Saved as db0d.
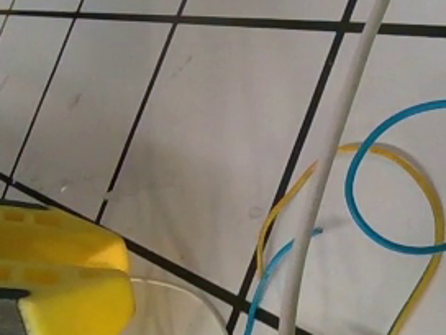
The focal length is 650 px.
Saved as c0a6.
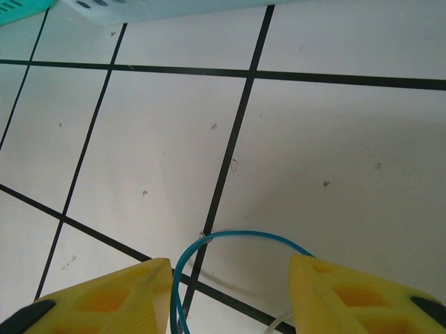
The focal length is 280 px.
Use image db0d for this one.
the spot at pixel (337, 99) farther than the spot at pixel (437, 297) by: 2 in
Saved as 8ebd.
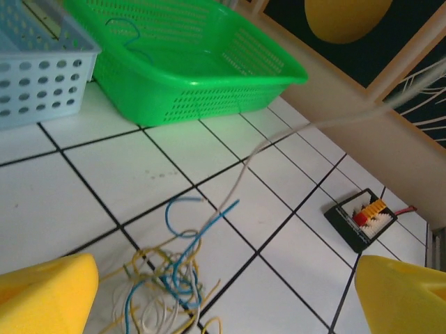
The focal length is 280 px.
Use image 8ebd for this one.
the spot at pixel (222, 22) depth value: 22 in
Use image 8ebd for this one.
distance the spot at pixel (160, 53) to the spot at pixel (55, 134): 11 in
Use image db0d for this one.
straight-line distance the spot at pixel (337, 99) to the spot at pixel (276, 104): 1 in
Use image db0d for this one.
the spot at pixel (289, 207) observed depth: 8 in
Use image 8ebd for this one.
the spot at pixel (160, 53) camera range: 19 in
